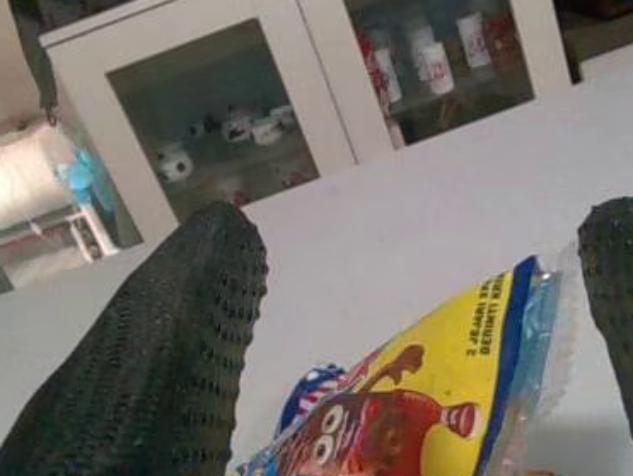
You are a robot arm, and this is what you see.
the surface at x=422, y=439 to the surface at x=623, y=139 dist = 32.9 centimeters
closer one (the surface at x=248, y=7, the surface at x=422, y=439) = the surface at x=422, y=439
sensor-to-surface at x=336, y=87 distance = 97.1 centimeters
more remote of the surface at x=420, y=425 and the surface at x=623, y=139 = the surface at x=623, y=139
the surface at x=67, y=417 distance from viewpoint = 6.6 centimeters
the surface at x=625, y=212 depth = 8.9 centimeters
